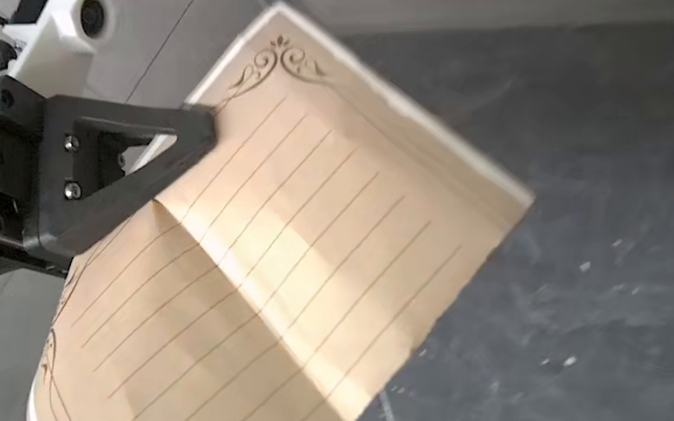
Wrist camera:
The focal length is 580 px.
The z-distance from the camera to point (244, 185) is 23.7 cm.
The z-distance from the camera to the letter paper seen at (282, 264) is 22.6 cm.
The z-distance from the camera to point (257, 201) is 23.4 cm.
